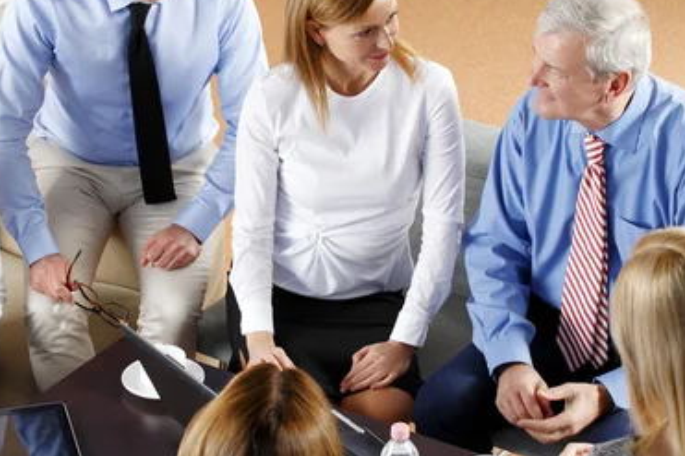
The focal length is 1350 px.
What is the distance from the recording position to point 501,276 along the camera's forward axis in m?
2.82

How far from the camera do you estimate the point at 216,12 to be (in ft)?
10.7

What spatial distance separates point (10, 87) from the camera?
3178 mm

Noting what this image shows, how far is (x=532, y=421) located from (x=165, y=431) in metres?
0.72

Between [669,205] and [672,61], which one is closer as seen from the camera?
[669,205]

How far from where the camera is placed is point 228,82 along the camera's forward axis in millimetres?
3330

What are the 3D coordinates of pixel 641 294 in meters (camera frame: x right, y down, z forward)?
(0.38, 0.08, 1.74)

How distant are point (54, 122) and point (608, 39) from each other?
148cm

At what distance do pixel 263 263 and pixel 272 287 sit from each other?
0.10 metres

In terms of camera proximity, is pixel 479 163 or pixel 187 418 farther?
pixel 479 163

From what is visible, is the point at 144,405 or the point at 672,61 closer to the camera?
the point at 144,405

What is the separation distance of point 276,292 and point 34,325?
0.58 meters

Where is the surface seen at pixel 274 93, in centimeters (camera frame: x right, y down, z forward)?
(-14, -28, 282)

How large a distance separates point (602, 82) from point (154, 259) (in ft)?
3.82

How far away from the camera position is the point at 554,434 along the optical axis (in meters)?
2.61

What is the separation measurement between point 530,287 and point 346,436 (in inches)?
28.1

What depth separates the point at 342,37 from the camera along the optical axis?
8.80ft

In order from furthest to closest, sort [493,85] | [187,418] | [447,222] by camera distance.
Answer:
[493,85], [447,222], [187,418]

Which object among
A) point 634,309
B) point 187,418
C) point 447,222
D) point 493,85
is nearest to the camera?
point 634,309

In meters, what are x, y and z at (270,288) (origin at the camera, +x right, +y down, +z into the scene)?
(-0.16, 0.13, 2.94)

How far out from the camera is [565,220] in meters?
2.72

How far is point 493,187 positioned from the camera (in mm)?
2830

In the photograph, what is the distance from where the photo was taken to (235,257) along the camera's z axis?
2926 mm
